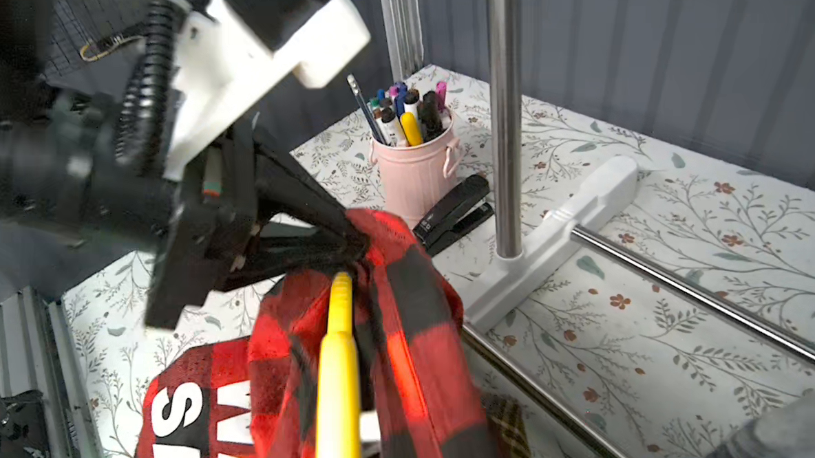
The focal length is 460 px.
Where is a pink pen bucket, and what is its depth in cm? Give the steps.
Location: (417, 172)
Edges: (383, 187), (456, 169)
Apparent size = sqrt((456 - 383)^2 + (187 - 169)^2) = 75 px
Physical size ≈ 8.4 cm
Distance = focal length * physical size / apparent size = 460 * 8.4 / 75 = 51.5 cm
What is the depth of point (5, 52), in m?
0.14
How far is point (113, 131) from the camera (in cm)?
17.1
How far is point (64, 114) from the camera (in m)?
0.17
